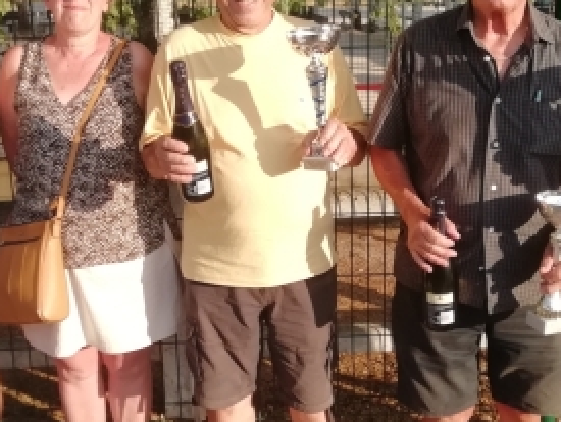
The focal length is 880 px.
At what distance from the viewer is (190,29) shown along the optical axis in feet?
9.86

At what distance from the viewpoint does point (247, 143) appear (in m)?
2.95

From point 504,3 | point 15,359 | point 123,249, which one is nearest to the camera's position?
point 504,3

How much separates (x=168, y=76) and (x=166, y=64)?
1.6 inches

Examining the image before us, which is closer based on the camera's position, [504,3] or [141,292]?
[504,3]

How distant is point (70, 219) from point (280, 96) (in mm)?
888

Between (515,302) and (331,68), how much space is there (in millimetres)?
1010

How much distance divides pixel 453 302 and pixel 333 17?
1651 millimetres

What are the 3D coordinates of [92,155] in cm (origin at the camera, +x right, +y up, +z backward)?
(-67, 20, -312)

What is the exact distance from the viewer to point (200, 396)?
325cm

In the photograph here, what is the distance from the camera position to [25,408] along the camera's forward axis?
4708mm

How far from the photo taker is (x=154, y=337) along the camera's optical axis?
3350mm

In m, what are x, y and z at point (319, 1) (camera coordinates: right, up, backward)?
(0.18, 0.96, -4.00)

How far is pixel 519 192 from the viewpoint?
9.25ft

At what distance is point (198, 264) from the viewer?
311 cm

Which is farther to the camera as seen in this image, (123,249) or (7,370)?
(7,370)

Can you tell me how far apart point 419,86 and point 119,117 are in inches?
41.9

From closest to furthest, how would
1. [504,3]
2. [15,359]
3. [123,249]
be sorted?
[504,3] < [123,249] < [15,359]

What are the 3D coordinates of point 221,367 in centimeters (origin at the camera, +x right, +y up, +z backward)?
(-22, -57, -323)

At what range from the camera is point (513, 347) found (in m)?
2.94

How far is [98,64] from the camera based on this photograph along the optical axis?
3.15 meters

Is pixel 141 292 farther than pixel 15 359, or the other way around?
pixel 15 359

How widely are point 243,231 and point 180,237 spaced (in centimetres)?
59
